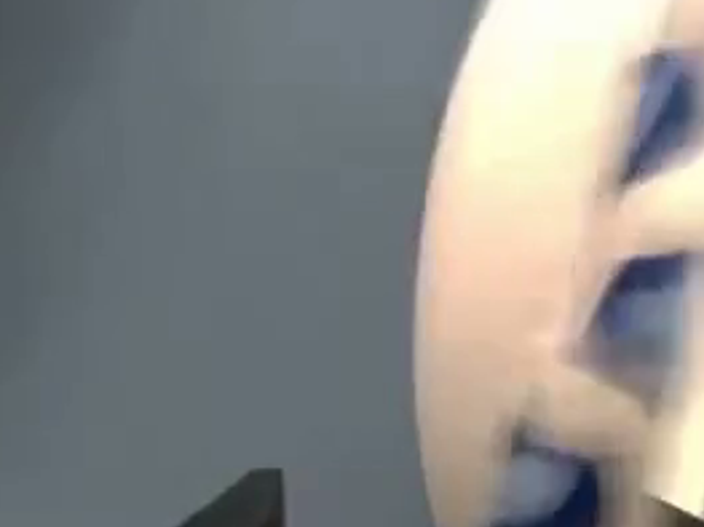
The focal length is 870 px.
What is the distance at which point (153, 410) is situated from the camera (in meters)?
0.337

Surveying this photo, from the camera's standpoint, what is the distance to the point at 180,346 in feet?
1.154

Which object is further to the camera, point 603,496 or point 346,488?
point 346,488

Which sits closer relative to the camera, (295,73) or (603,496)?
(603,496)

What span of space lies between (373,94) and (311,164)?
0.149 feet

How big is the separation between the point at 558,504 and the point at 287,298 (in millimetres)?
289

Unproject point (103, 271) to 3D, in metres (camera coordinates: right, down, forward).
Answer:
(-0.102, 0.004, 0.356)

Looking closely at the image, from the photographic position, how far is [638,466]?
80 mm

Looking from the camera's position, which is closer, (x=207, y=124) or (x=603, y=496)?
(x=603, y=496)

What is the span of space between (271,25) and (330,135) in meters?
0.057

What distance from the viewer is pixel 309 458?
0.344 m

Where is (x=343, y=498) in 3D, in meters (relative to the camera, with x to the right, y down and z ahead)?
(-0.003, 0.095, 0.340)

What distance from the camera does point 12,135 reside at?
14.05 inches

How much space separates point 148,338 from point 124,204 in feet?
0.184

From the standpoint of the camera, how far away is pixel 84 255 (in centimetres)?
35.6

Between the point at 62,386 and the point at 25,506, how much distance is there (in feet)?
0.161

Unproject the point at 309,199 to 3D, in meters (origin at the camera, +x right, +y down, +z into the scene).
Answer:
(-0.018, -0.026, 0.370)

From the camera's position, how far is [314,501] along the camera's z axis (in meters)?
0.336

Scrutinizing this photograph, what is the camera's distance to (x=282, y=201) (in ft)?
1.208

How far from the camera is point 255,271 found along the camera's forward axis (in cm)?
36.4

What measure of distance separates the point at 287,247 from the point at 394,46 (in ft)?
0.356
